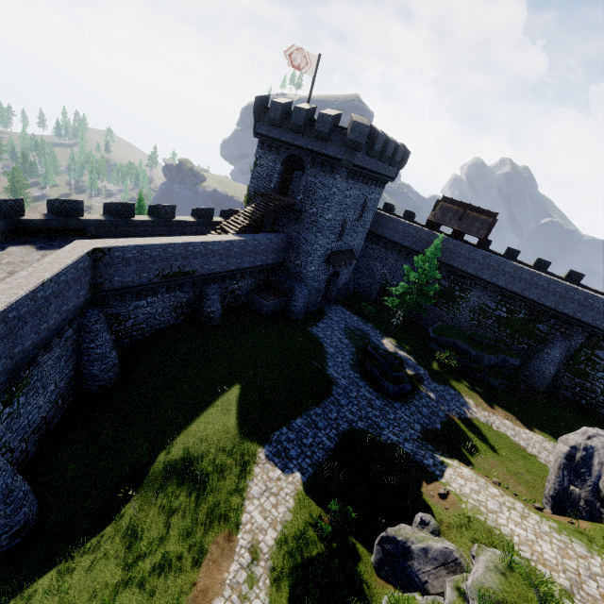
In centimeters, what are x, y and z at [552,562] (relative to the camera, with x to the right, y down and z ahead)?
(908, 942, 1095)

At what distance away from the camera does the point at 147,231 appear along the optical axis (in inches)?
840

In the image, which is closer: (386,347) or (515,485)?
(515,485)

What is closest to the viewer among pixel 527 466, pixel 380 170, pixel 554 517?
pixel 554 517

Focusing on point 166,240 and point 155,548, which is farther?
point 166,240

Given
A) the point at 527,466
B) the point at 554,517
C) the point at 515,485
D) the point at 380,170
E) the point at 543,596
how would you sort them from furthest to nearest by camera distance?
the point at 380,170 > the point at 527,466 > the point at 515,485 > the point at 554,517 > the point at 543,596

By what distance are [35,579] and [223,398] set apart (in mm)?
9655

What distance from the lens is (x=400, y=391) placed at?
2259 cm

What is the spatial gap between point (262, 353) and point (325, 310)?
38.3 ft

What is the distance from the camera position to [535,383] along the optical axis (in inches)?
1183

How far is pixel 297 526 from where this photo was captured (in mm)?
12672

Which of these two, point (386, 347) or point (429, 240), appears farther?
point (429, 240)

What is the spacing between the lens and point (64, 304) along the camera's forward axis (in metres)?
13.5

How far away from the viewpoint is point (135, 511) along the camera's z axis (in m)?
12.3

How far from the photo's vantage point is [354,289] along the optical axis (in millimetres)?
41438

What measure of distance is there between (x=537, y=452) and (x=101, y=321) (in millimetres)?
30123

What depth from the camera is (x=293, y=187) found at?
108 ft

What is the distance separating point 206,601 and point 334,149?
26.6 m

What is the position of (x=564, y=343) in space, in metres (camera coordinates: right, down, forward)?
(25.29, 4.04, 29.06)

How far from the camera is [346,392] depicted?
21125mm

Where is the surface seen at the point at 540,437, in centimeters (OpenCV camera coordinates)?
(1847, 1050, 2341)

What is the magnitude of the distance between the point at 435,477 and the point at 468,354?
58.6 ft

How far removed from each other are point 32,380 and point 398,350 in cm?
2618
